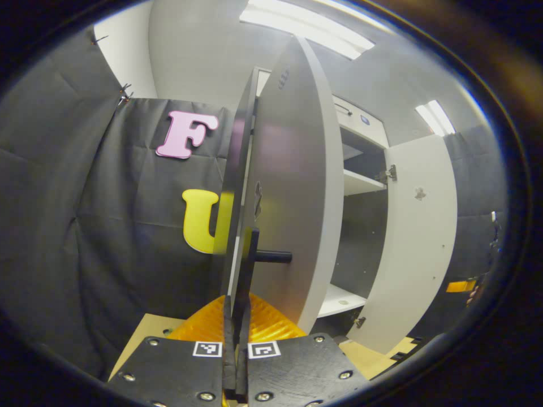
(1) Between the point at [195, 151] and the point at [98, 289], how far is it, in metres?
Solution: 0.824m
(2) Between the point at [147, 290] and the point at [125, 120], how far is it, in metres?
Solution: 0.854m
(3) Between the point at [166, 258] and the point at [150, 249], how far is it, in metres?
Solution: 0.071m
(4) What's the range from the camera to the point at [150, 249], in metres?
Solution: 0.547m
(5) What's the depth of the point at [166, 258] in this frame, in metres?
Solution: 0.568m
